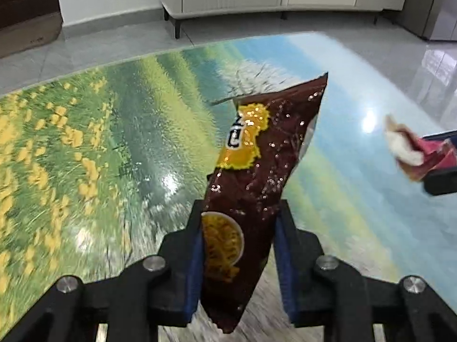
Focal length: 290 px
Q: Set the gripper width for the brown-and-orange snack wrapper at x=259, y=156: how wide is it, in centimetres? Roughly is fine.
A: 3
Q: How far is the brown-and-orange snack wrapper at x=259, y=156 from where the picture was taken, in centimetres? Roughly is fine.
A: 11
